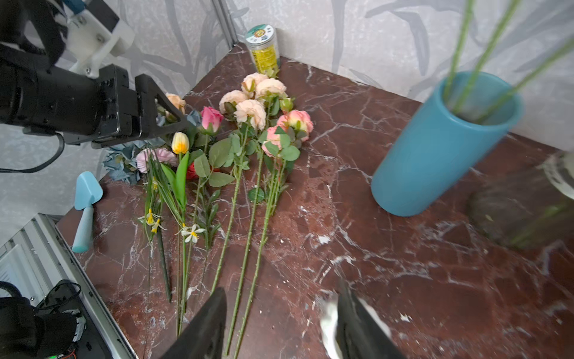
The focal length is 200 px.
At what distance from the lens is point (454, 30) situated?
36.3 cm

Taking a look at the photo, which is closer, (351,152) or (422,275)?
(422,275)

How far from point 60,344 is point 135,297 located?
0.379 ft

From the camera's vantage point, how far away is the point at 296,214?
402 mm

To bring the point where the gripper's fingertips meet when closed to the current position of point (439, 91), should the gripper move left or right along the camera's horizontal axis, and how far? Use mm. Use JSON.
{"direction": "right", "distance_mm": 161}

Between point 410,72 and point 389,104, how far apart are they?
74 millimetres

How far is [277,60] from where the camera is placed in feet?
1.875

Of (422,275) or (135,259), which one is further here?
(135,259)

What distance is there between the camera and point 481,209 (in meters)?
0.318

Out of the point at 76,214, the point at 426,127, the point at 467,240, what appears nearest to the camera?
the point at 426,127

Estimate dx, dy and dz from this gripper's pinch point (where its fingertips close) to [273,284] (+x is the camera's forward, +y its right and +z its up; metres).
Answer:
(0.260, -0.013, -0.120)

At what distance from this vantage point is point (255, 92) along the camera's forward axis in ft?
1.699

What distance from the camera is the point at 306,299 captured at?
33.8 centimetres

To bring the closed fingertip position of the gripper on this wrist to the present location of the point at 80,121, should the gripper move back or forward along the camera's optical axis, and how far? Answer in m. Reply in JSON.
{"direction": "forward", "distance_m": 0.102}

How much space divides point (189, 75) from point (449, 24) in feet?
2.230

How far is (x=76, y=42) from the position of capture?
21.0 centimetres

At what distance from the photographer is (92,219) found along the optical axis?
1.570 feet

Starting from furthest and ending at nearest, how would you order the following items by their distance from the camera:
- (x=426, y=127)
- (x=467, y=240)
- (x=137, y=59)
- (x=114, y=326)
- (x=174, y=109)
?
(x=137, y=59), (x=114, y=326), (x=467, y=240), (x=174, y=109), (x=426, y=127)

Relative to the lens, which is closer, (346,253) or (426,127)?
(426,127)

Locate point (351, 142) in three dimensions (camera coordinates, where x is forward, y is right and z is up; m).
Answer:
(0.448, 0.159, 0.080)

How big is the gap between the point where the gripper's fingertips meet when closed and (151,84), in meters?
0.255

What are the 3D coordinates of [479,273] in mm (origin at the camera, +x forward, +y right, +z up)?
(313, 311, -135)

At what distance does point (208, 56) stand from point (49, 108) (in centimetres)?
61.6

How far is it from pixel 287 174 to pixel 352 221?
6.14 inches

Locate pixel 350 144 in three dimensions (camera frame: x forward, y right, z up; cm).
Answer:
(44.7, 15.5, 7.4)

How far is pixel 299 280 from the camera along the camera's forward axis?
1.153 ft

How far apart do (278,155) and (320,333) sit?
0.298 m
